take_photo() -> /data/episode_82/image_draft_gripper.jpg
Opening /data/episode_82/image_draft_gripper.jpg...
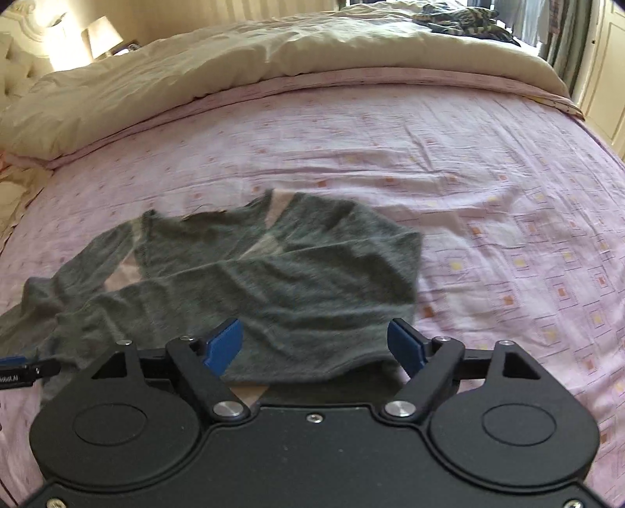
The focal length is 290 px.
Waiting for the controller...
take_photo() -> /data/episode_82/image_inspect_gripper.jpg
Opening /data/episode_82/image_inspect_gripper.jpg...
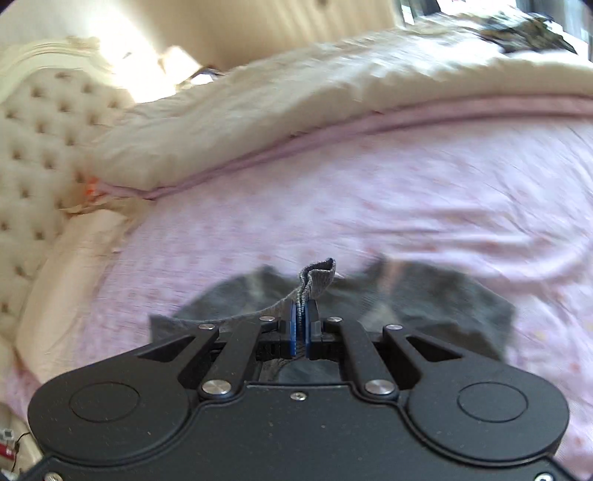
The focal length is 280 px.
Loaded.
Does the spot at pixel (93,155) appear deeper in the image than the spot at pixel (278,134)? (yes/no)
Yes.
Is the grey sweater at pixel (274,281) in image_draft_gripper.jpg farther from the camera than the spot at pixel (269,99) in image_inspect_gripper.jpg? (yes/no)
No.
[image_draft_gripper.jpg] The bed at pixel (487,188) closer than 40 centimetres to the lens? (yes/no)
Yes.
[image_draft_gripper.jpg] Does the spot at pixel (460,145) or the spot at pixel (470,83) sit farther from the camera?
The spot at pixel (470,83).
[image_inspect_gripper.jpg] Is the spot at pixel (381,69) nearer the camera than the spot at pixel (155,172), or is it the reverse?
The spot at pixel (381,69).
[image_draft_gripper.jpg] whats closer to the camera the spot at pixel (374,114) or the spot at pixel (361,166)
The spot at pixel (361,166).
